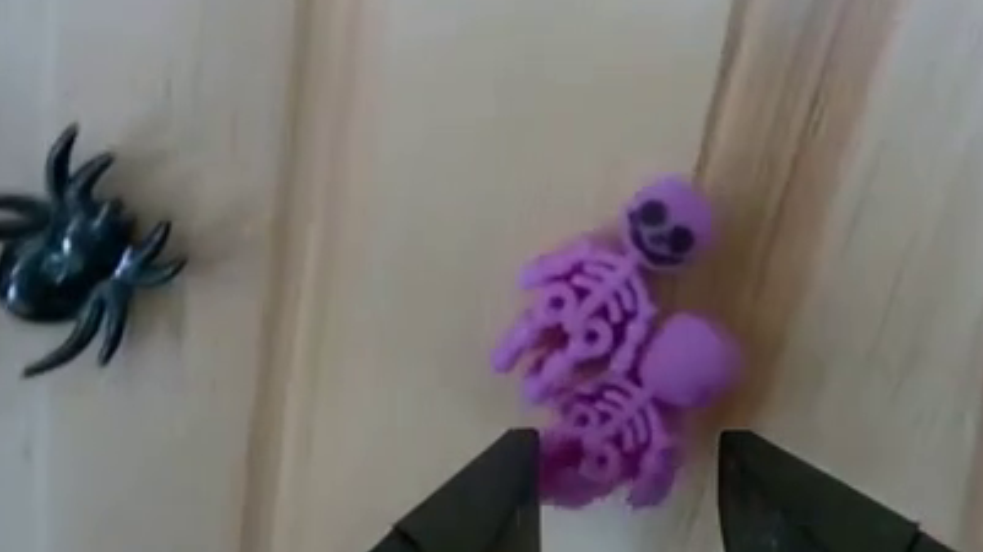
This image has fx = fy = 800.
**Up or down, in the image from the gripper's camera, to point the fingers at the black spider? Format: JSON**
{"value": "up"}

**How far ahead, along the approach direction, is the black spider from the gripper fingers? Give it in meters. Format: JSON**
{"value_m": 0.006}

